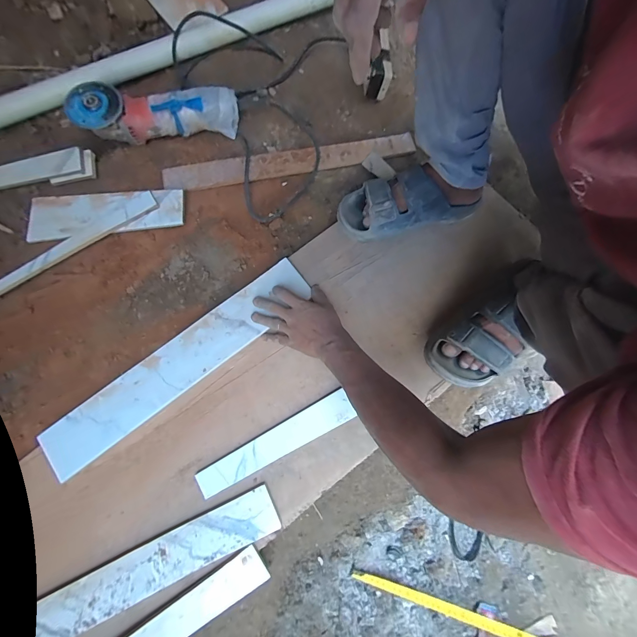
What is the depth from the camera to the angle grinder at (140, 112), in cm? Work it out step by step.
Edge pixels: (64, 111), (239, 118)
Actual span parallel to the image plane ~ 32.6 cm
Span in pixels = sqrt((239 - 64)**2 + (118 - 111)**2) = 175 px
Focal length ~ 320 px
Depth = focal length * actual span / span in pixels = 320 * 32.6 / 175 = 59.6 cm
